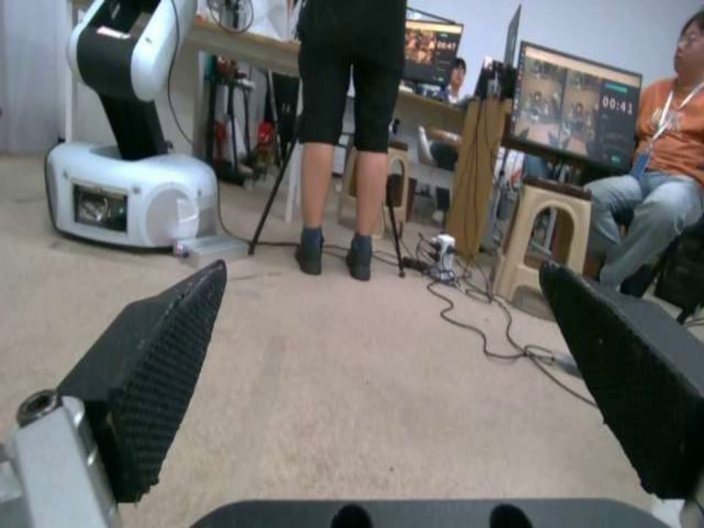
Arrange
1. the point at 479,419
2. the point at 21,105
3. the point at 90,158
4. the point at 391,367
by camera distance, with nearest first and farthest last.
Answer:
1. the point at 479,419
2. the point at 391,367
3. the point at 90,158
4. the point at 21,105

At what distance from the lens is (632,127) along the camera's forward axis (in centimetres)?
175.3

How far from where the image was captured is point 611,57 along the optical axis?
416.6 cm

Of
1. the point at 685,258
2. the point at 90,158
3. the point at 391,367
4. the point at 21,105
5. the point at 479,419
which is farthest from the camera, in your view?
the point at 685,258

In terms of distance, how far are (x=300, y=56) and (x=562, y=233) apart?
4.320ft

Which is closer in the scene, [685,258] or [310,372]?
[310,372]

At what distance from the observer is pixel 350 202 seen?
2252 mm

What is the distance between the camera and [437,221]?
2.958 metres

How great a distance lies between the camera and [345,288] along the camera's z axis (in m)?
1.387

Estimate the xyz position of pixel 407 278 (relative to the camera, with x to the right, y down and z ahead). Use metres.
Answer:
(0.252, 0.051, 1.653)

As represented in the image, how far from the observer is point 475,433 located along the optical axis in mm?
821

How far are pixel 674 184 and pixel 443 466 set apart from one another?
1.912 m

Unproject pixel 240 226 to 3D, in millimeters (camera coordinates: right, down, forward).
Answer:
(-535, -131, 1704)

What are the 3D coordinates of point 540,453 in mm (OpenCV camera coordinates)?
(423, 322, 801)

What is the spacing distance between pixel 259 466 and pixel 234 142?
2081 mm

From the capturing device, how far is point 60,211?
3.750ft

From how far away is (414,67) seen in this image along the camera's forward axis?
2.468 metres

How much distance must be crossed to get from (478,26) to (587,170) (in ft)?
8.803

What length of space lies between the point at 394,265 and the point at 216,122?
4.630 feet

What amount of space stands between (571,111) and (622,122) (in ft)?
0.925

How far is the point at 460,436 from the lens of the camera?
0.794 meters

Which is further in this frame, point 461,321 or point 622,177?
point 622,177

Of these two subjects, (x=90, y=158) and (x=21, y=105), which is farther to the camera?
(x=21, y=105)
